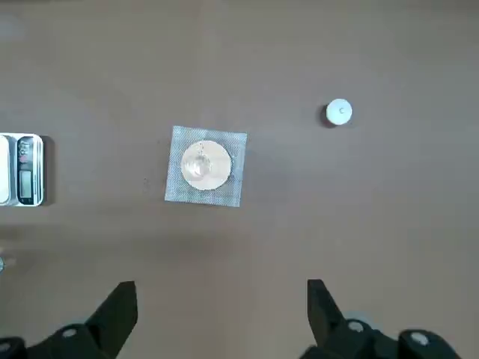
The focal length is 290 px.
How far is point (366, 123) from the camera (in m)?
0.606
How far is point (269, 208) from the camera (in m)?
0.614
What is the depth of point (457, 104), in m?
0.605
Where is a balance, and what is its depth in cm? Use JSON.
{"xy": [22, 183], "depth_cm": 57.9}
